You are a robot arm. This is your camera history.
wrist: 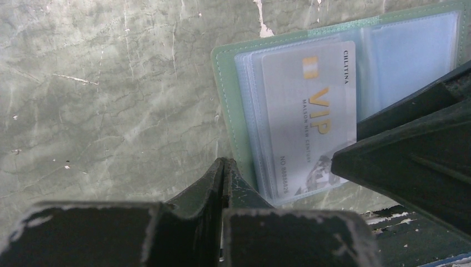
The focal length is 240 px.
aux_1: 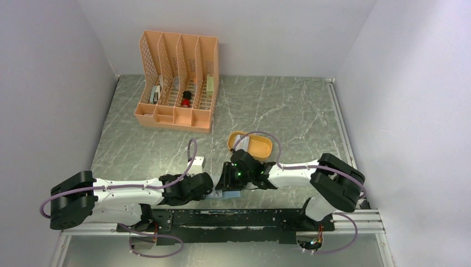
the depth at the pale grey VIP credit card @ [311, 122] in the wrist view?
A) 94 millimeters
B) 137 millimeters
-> B
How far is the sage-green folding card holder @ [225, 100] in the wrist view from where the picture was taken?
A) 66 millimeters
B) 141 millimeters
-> B
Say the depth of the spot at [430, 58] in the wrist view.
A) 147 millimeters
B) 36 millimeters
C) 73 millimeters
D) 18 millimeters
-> A
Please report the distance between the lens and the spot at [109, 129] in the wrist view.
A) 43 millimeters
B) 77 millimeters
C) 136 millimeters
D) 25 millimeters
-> C
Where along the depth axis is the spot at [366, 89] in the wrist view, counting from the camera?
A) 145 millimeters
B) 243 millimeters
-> A
